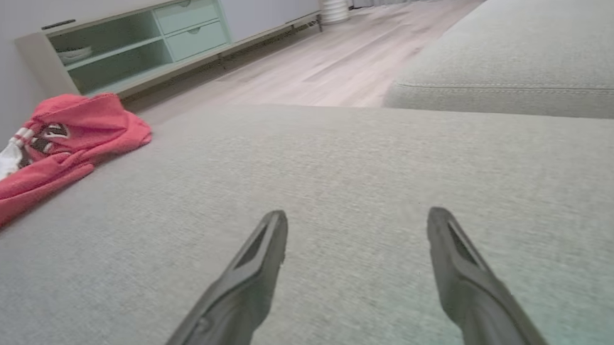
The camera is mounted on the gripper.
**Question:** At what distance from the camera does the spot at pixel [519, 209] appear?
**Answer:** 150 millimetres or so.

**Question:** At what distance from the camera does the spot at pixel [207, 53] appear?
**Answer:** 2318 millimetres or so.

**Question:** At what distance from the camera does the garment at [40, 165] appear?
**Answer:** 336 millimetres or so.

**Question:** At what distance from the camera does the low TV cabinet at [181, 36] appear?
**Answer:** 2187 millimetres or so.

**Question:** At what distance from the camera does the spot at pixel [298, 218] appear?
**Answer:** 192 millimetres or so.

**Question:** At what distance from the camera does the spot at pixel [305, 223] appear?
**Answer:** 185 millimetres or so.

